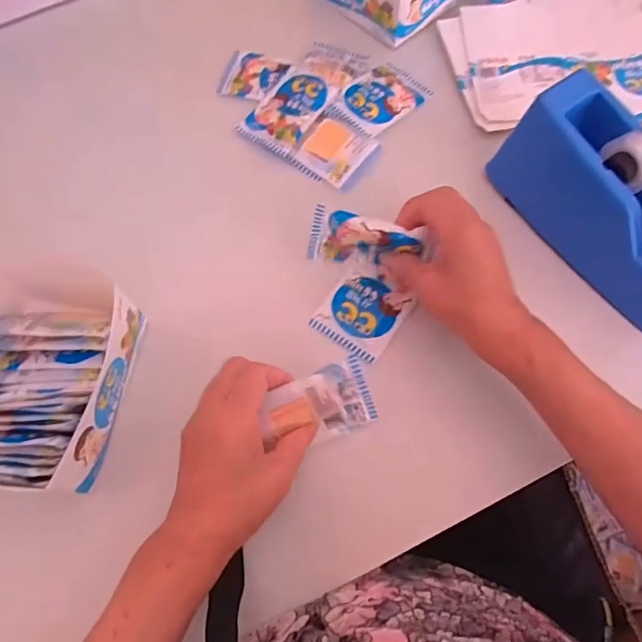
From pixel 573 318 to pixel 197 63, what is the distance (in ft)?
1.720

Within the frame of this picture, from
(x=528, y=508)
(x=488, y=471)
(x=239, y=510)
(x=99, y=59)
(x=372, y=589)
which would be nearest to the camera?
(x=239, y=510)

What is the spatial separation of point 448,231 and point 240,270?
0.369 m

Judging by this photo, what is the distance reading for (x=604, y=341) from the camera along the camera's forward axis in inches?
18.46

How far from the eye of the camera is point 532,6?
55.6 cm

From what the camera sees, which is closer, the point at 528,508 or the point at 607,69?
the point at 528,508

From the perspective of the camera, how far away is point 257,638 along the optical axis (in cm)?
31.6

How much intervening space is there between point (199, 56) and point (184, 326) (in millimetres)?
335

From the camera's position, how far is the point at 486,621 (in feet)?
1.029

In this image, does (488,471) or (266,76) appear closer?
(488,471)

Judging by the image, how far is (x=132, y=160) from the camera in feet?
1.998

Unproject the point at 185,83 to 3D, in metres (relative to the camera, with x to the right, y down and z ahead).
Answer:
(-0.168, -0.295, 0.614)

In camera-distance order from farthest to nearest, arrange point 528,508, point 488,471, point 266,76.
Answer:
point 266,76
point 528,508
point 488,471

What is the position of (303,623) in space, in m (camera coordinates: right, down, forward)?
(-0.011, 0.188, 0.307)

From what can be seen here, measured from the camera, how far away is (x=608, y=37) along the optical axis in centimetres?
53.7

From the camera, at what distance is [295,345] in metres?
0.674

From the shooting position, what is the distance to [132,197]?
60.8cm

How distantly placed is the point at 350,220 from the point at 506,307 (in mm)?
128

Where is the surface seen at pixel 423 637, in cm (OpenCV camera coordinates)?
(5.4, 16.8, 26.2)

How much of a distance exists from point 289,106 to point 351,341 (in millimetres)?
243

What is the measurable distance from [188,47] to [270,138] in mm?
238

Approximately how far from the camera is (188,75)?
24.13 inches

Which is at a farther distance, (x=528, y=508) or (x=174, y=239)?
(x=174, y=239)
